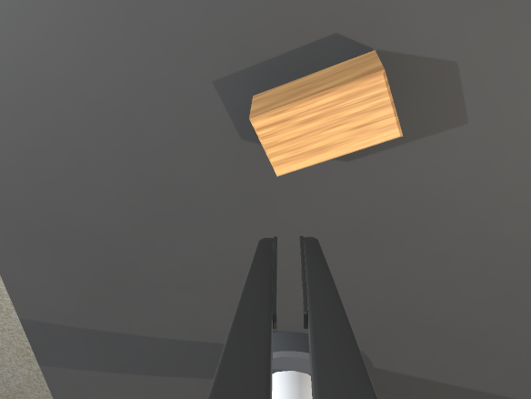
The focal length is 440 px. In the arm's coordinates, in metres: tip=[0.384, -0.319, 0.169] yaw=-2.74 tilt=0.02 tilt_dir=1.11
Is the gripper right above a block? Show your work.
Block: at (325, 114)
Going straight down, the gripper lands at: (289, 69)
Gap right in the image ≈ 0.017 m
Gap up in the image ≈ -0.011 m
Image right, in the arm's axes = (cos(yaw), sin(yaw)) = (cos(-2.74), sin(-2.74)) = (-0.920, -0.391)
Image up, in the arm's axes = (-sin(yaw), cos(yaw)) = (0.391, -0.920)
Move = gap right * image right + gap up * image up = 0.017 * (-0.920, -0.391) + (-0.011) * (0.391, -0.920) = (-0.020, 0.003) m
New position = tip + move = (0.384, -0.319) + (-0.020, 0.003) = (0.364, -0.316) m
Distance to move = sqrt((-0.020)^2 + 0.003^2) = 0.02022 m
Lined up (within 0.02 m)? 0.02022 >= 0.02, so no
